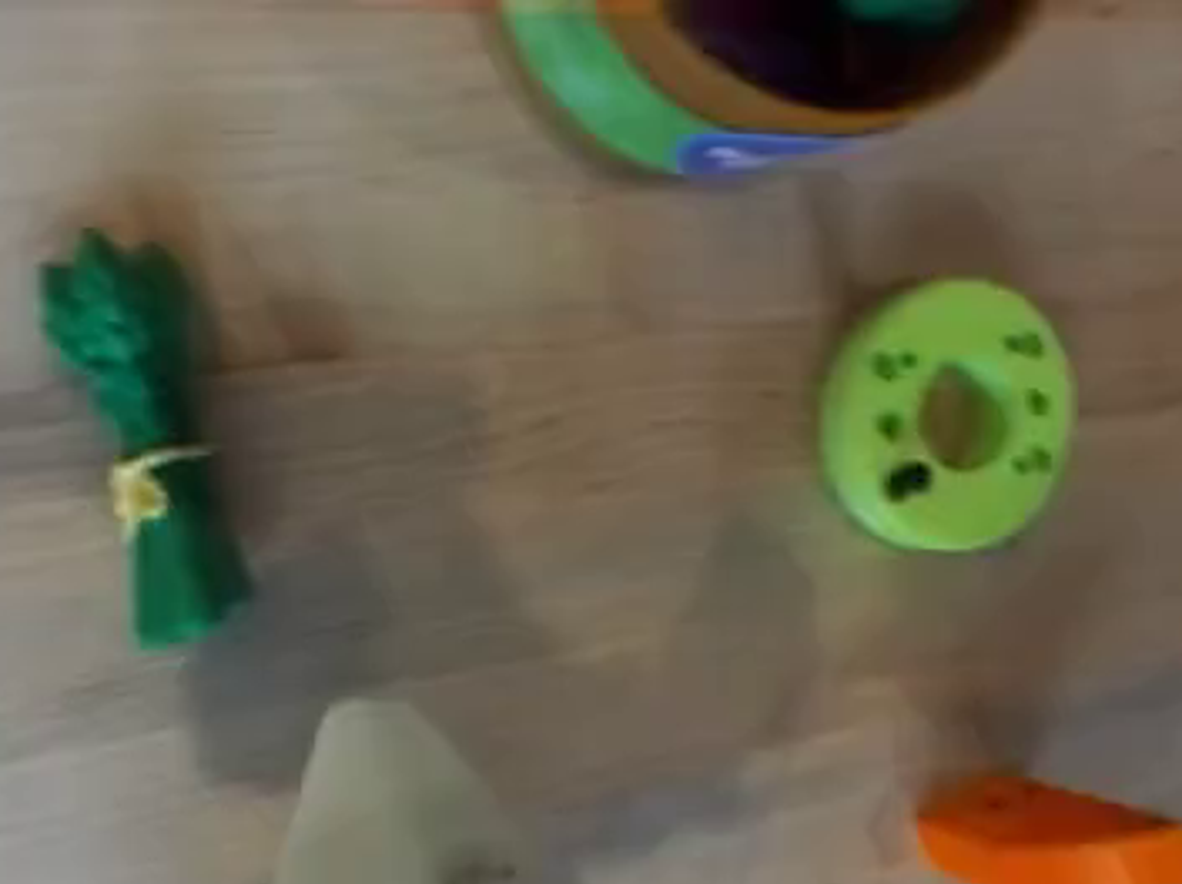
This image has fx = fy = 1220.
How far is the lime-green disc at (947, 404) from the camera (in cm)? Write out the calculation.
Actual size: about 8.9 cm
Opposite edges: (947, 282), (947, 550)
Size in pixels = 550 - 282 = 268 px
Depth = focal length * actual size / size in pixels = 1220 * 8.9 / 268 = 40.5 cm
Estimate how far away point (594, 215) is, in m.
0.378
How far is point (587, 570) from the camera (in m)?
0.377
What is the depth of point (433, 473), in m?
0.360
